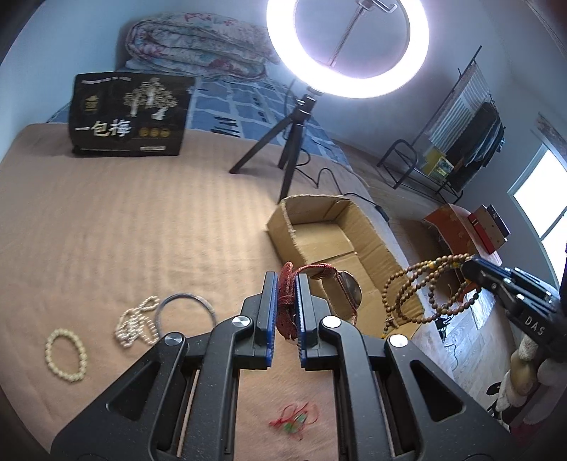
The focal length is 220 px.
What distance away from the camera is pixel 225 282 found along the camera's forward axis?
0.849 ft

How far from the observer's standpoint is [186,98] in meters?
0.303

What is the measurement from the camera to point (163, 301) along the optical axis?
0.679 ft

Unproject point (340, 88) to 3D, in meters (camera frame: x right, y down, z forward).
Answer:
(0.087, -0.213, 0.289)

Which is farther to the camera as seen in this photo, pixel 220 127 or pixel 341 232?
pixel 220 127

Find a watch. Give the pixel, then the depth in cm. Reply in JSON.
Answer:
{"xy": [345, 290], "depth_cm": 13.4}

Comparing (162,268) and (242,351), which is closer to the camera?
(242,351)

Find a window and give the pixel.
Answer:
[542, 191]

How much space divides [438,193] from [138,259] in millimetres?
3446

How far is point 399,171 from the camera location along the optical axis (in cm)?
206.2

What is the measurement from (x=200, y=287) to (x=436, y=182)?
2454 millimetres

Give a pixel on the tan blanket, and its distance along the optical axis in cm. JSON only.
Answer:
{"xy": [124, 230], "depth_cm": 23.3}

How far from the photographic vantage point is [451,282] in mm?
1194

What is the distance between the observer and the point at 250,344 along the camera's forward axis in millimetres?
71

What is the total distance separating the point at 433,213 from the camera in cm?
142.8

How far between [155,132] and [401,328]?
1.733 feet

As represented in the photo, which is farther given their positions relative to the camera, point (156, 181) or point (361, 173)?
point (361, 173)

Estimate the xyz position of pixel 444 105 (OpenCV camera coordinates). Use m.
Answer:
(1.340, -0.994, 1.255)

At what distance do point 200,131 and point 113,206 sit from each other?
0.282 meters

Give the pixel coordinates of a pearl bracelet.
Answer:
(65,354)

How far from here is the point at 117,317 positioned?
0.167 meters
